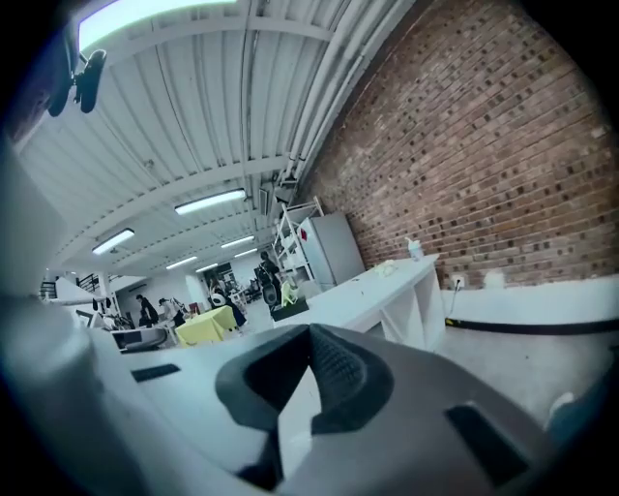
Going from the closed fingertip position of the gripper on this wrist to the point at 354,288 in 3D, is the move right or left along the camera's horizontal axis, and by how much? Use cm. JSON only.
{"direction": "right", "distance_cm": 32.3}

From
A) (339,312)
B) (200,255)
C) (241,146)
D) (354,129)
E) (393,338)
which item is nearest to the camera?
(339,312)

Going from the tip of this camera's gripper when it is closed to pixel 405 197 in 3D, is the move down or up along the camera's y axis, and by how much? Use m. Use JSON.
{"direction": "up", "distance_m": 0.539}

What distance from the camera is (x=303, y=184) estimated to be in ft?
9.28

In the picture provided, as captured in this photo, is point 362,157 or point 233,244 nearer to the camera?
point 362,157

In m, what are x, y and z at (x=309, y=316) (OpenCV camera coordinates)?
(-0.014, 0.387, 0.828)

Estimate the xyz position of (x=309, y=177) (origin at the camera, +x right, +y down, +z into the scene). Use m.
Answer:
(-0.025, -1.342, 2.512)

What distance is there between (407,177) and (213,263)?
542.4 cm

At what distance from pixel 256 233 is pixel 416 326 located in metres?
4.88

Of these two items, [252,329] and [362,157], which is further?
[252,329]

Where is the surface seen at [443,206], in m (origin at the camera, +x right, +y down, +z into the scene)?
(1.013, -0.340, 0.873)

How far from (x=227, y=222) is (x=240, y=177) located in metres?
1.83

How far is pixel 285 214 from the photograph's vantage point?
220.5 cm

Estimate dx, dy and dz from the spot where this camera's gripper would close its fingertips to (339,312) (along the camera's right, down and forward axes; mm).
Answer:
(159, 273, 632)

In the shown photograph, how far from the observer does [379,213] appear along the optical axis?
1.48 meters

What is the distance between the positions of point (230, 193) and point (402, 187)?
2379 mm

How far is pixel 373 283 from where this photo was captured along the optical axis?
960 mm

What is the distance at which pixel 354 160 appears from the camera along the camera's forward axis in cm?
149.6

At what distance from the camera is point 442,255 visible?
98.8cm

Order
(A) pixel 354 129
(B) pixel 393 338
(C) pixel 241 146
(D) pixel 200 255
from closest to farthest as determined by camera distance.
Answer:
(B) pixel 393 338, (A) pixel 354 129, (C) pixel 241 146, (D) pixel 200 255

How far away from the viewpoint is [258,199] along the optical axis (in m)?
3.45

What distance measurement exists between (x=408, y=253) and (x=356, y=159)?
117.2 centimetres

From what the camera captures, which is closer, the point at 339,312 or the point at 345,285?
the point at 339,312

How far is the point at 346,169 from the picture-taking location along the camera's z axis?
166.0cm

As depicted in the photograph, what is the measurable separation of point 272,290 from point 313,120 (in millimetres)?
3045

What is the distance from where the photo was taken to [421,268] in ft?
2.73

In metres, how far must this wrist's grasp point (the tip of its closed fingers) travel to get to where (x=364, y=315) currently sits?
0.66
